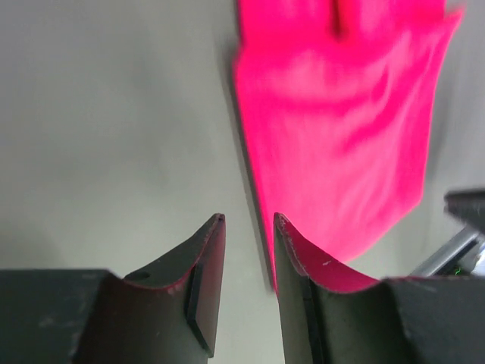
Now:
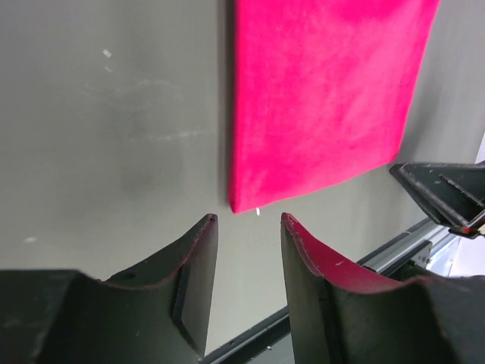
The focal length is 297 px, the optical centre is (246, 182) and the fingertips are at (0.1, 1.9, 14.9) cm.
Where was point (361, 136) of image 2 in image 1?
[376, 211]
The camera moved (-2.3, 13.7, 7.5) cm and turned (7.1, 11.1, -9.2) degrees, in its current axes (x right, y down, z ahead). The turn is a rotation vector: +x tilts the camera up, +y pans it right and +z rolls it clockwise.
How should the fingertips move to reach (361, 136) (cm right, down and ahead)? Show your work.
Match in image 1: (376, 211)
Lens distortion: small
Corrected for the turn = (376, 211) rotated by (-7.1, -11.1, 9.2) degrees = (306, 261)
Disparity in y = 261 − 136 = 125 px
Pixels from centre = 261 − 182 = 79 px
Depth = (focal length × move down − pixels from centre × move ahead) ÷ disparity = (297 × 13.7 − 79 × 7.5) ÷ 125 = (4068.9 − 592.5) ÷ 125 = 3476.4 ÷ 125 = 27.8 cm
Right of the camera = (x − centre x) × depth ÷ focal length = (361 − 246) × 27.8 ÷ 297 = 10.8 cm
Down from the camera = (y − centre y) × depth ÷ focal length = (136 − 182) × 27.8 ÷ 297 = -4.3 cm
From the fingertips = (right, down, depth) − fingertips = (10.8, -4.3, 27.8) − (0.1, 1.9, 14.9) = (10.7, -6.2, 12.9) cm
Between the fingers? no
